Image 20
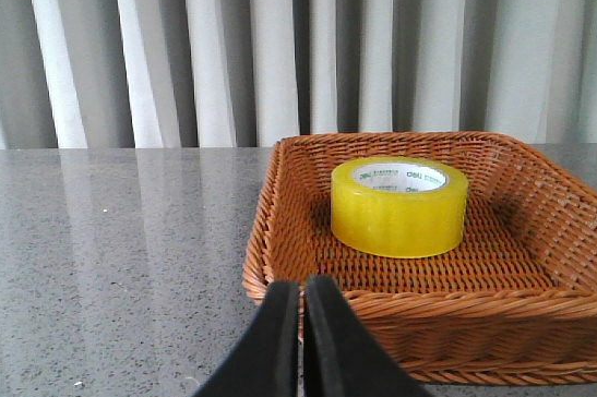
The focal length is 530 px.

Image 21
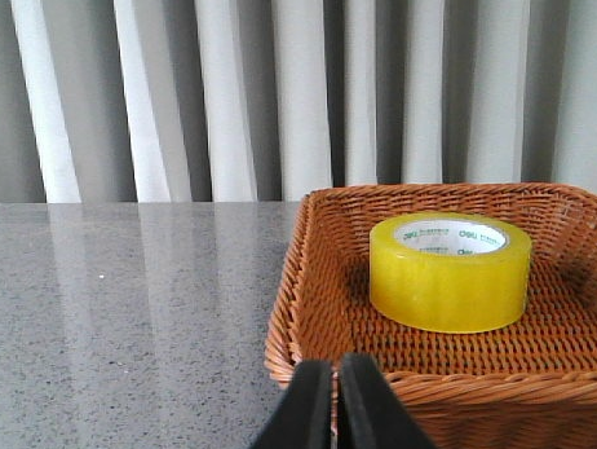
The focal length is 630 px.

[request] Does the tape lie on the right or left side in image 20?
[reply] right
